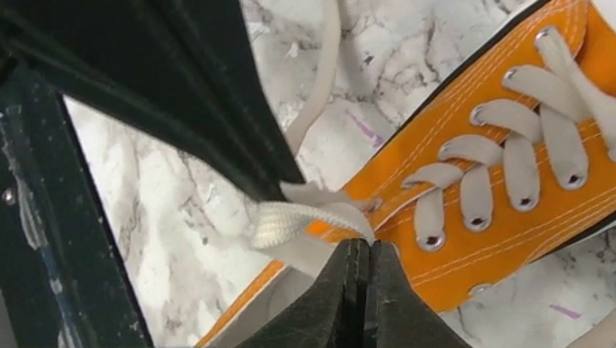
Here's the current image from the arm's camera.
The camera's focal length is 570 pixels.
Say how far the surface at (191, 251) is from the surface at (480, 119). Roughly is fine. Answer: 8 in
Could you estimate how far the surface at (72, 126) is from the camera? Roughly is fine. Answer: 17 in
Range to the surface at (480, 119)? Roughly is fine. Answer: 8 in
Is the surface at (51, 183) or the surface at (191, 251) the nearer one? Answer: the surface at (191, 251)
